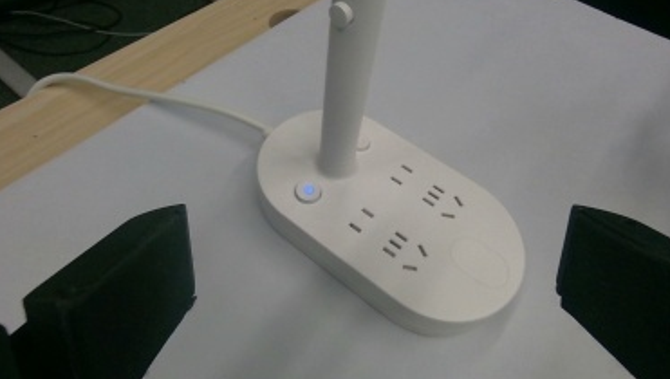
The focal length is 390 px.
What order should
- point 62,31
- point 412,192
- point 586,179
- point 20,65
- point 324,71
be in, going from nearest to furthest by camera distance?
point 412,192 < point 586,179 < point 324,71 < point 20,65 < point 62,31

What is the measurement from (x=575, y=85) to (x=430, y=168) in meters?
0.21

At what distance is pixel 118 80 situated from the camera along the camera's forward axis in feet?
1.17

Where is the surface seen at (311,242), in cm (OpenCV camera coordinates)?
(-1.4, 3.1, 23.1)

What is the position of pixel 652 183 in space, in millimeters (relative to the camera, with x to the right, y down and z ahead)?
(251, -5, 305)

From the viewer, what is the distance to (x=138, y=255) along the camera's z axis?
0.227ft

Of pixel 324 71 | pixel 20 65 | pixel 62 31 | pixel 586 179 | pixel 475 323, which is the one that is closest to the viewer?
pixel 475 323

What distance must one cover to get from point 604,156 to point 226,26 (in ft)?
1.23

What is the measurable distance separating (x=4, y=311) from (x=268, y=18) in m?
0.34

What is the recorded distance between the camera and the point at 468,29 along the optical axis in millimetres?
403

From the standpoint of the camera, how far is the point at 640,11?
48.6cm

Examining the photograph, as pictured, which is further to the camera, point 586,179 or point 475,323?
point 586,179

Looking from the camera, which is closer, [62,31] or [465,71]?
[465,71]

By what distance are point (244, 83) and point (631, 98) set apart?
35.5cm

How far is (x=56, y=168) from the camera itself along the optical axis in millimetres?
274

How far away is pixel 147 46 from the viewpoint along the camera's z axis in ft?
1.26

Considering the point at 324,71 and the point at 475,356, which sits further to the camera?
the point at 324,71

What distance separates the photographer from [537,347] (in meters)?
0.23

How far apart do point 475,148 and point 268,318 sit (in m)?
0.20

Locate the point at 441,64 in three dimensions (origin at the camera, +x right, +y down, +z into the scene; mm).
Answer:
(100, -118, 369)

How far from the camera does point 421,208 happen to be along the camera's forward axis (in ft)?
0.79

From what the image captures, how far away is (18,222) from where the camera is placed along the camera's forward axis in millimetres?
249

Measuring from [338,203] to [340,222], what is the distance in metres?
0.01
